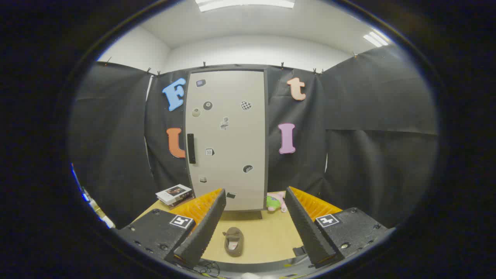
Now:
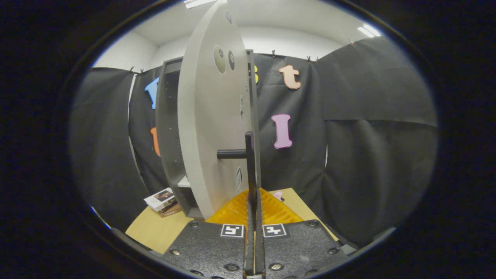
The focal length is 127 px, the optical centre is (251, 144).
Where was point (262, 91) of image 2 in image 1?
[271, 101]
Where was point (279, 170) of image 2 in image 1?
[283, 171]
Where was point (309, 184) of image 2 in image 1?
[309, 188]
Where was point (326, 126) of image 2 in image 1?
[327, 135]
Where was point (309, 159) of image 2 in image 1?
[310, 163]
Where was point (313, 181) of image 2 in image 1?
[313, 183]
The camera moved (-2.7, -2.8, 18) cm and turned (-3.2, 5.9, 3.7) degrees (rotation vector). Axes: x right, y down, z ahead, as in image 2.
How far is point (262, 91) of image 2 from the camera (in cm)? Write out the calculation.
Same point in image 1: (271, 101)
Lens distortion: too large to triangulate
Estimated depth ≈ 77.9 cm
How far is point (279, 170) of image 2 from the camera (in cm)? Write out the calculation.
Same point in image 1: (283, 171)
Lens distortion: small
Without the rotation = (283, 171) rotated by (3.2, -5.9, -3.7) degrees = (271, 162)
Parallax in x = 271 - 279 = -8 px, too small to triangulate
Estimated depth ≈ 89.1 cm
